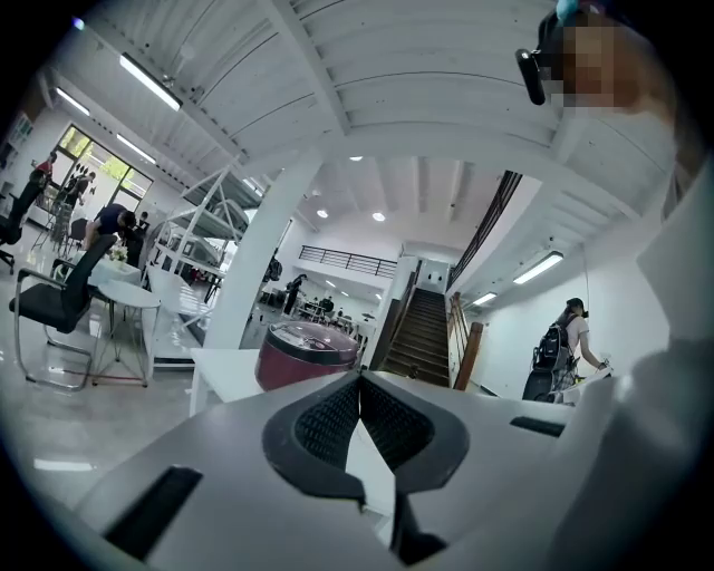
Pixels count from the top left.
Find a desk and give the pixel.
(223, 374)
Where in the image can you see a staircase?
(424, 336)
Please report the distance between the lens and pixel (249, 386). (Unit: cm)
43
Pixel (250, 270) vs pixel (501, 280): is the first one nearer the camera? (yes/no)
yes
